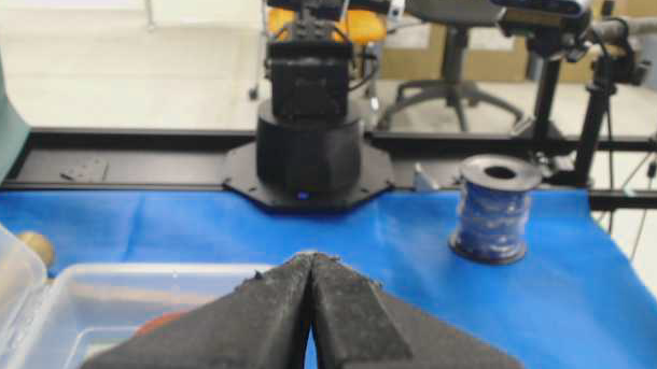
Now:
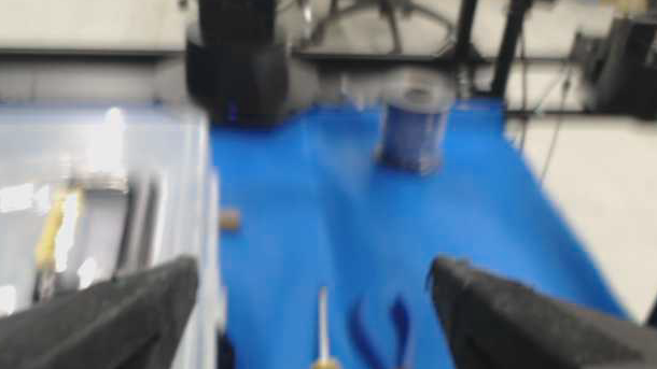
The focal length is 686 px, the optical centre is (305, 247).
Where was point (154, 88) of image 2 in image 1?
[223, 169]
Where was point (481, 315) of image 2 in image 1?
on the gripper
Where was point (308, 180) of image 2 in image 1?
[381, 264]
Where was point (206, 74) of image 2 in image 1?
[276, 155]
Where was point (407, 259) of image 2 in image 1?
hidden
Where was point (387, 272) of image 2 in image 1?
out of view
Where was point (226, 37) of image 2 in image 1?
[298, 117]
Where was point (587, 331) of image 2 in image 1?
on the gripper
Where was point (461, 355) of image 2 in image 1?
on the gripper
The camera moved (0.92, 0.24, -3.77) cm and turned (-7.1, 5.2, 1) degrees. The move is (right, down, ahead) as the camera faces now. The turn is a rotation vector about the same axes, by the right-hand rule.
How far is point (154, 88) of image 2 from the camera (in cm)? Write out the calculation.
Same point in image 1: (223, 169)
Lens distortion: small
With the camera's turn undone = (223, 169) rotated by (7.1, -5.2, -1) degrees = (154, 81)
Disparity in y = 81 - 88 = -7 px, too small to triangulate
Depth ≈ 77.5 cm
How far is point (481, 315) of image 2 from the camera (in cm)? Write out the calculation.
Same point in image 1: it moves with the camera, so can't triangulate
Depth ≈ 12.6 cm
